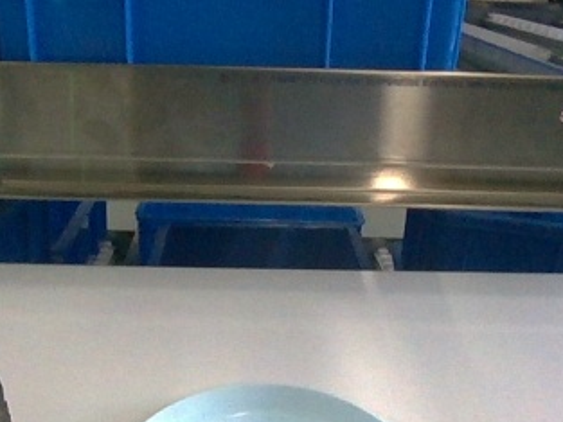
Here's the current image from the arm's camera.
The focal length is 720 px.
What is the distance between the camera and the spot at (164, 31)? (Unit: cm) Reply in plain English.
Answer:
The spot at (164, 31) lies at roughly 48.7 centimetres from the camera.
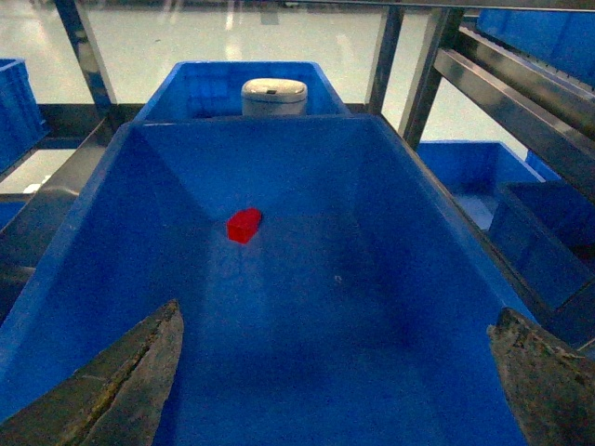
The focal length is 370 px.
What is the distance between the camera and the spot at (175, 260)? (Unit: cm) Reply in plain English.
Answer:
The spot at (175, 260) lies at roughly 53.4 centimetres from the camera.
